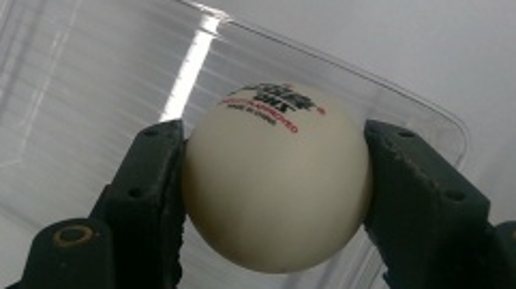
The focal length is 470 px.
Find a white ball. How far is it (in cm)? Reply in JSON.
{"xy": [275, 165], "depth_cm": 7.1}
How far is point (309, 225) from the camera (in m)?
0.07
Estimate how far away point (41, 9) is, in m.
0.28
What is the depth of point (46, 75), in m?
0.28
